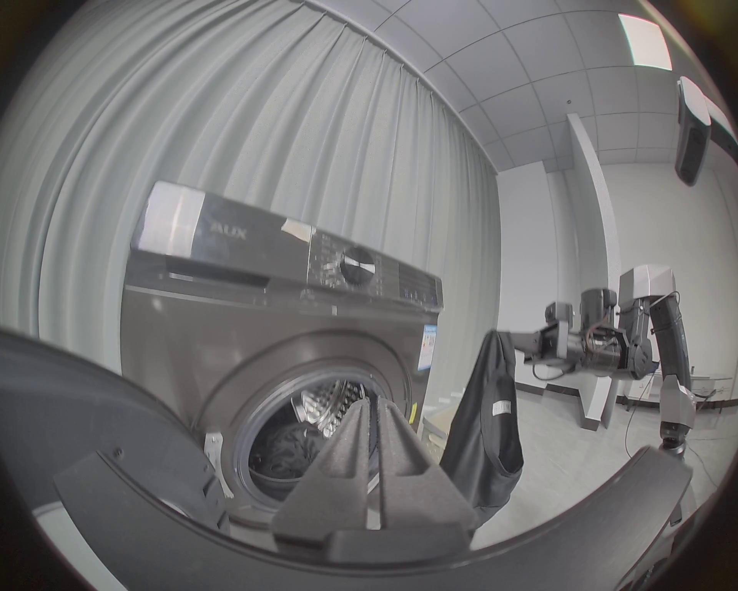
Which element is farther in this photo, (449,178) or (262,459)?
(449,178)

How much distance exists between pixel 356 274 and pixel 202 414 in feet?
0.955

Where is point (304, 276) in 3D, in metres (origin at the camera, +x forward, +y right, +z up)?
(0.259, -0.087, 0.024)

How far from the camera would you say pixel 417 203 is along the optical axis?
120.6 centimetres

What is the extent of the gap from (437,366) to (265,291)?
1449mm

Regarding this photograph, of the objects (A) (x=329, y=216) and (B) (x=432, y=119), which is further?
(B) (x=432, y=119)

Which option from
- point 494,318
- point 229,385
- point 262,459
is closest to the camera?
point 229,385

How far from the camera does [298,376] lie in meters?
0.276

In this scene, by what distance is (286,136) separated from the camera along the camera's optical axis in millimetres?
708

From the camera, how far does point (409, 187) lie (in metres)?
1.167

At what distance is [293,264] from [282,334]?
94 mm

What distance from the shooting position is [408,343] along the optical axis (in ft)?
1.412

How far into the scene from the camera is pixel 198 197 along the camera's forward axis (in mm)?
174

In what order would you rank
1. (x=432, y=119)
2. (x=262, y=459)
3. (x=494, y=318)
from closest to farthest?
(x=262, y=459)
(x=432, y=119)
(x=494, y=318)

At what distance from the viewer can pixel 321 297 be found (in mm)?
282

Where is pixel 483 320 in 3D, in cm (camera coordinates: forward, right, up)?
(188.7, 118.4, -27.4)

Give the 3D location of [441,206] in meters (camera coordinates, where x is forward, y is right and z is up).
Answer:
(1.375, 0.543, 0.658)

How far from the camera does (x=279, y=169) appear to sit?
73.2cm

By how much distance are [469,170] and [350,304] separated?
2.221 metres

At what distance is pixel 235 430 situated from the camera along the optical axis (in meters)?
0.210

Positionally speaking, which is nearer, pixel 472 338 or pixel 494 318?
pixel 472 338

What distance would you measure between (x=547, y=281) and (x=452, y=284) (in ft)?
4.694
